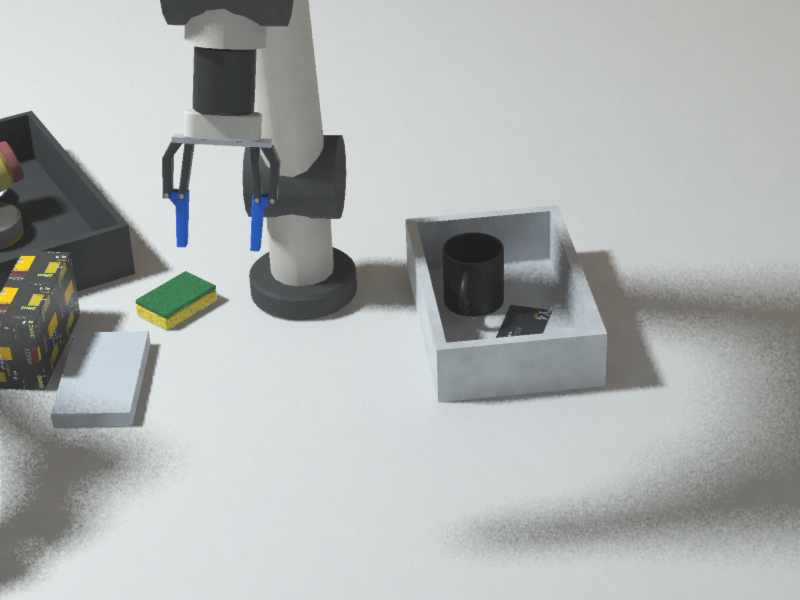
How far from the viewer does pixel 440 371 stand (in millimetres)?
2137

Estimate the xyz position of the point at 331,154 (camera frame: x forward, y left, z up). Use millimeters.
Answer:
(2226, 83, 176)

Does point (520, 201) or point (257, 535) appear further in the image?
point (520, 201)

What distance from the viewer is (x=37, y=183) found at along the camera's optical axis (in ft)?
8.622

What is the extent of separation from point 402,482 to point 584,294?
346 millimetres

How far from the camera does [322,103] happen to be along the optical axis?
281.3 cm

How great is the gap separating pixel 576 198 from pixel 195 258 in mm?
533

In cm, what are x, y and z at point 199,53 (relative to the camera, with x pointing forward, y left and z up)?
(176.1, 19.2, 23.6)

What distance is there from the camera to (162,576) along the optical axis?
1922mm

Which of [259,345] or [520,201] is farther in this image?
[520,201]

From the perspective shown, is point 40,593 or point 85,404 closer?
point 40,593

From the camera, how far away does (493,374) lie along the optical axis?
2.148 meters

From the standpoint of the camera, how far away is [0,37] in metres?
3.053

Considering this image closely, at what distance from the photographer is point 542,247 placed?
2.403m

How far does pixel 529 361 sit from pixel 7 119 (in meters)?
0.932

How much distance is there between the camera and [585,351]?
2146 mm

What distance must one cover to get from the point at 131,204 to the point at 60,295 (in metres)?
0.346
